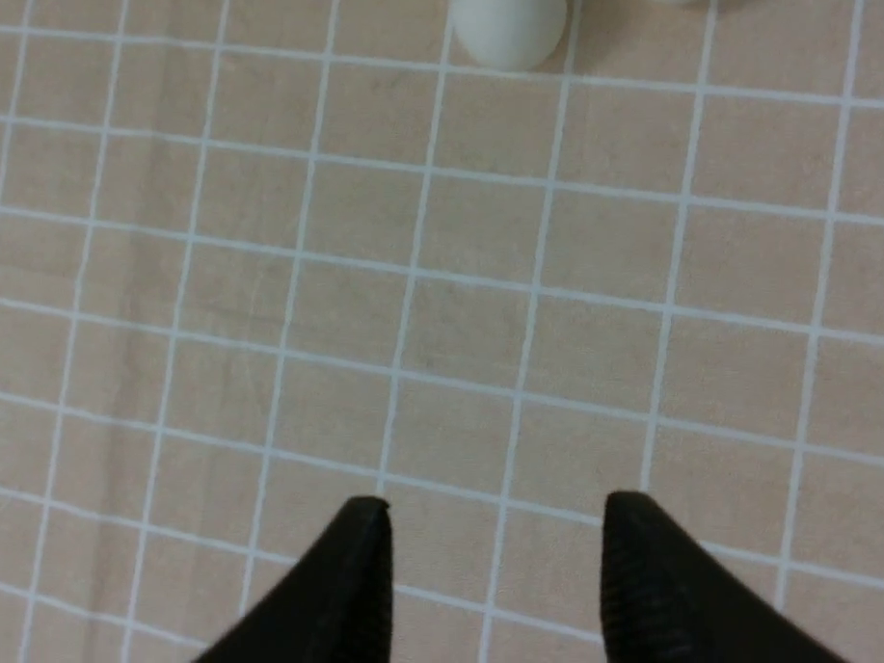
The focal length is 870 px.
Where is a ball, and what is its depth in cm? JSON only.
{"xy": [507, 1], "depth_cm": 28.9}
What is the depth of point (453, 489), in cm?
32.3
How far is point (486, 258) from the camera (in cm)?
32.5
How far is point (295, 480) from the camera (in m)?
0.340
